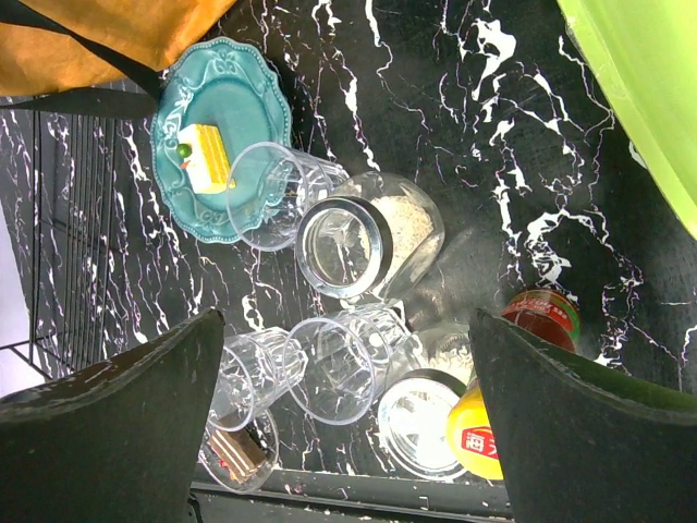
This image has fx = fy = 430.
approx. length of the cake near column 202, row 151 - 3 in
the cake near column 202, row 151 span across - 2 in
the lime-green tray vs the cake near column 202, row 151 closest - the lime-green tray
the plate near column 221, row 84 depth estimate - 17 in
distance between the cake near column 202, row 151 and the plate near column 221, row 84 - 3 in
